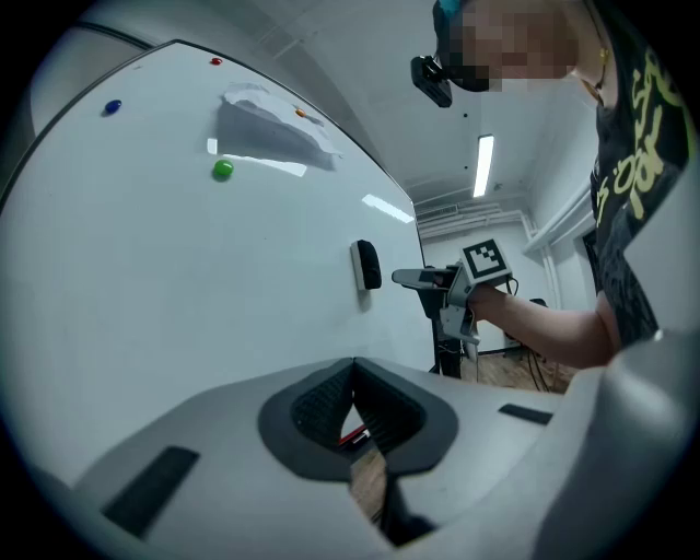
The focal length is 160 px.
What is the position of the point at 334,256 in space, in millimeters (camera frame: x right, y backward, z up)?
(-32, -322, 42)

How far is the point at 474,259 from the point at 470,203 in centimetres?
398.4

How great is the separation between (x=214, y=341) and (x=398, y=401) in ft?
0.644

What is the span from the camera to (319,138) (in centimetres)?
35.5

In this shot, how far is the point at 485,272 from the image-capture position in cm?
20.0

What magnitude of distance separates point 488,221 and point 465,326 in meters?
3.959

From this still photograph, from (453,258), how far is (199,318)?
156.18 inches

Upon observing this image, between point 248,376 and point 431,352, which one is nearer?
point 248,376

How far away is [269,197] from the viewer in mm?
240

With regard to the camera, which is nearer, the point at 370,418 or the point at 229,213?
the point at 370,418

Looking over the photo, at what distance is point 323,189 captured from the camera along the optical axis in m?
0.340

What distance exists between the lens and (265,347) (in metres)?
0.191

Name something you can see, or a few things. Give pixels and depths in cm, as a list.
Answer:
- eraser [368,265]: 35.0 cm

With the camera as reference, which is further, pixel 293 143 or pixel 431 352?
pixel 431 352

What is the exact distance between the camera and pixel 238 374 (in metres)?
0.159

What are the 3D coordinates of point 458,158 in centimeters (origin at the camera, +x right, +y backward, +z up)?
(190.0, -220.7, 210.4)

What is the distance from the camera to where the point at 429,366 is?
0.593 metres

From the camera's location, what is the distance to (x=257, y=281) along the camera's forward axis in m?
0.204
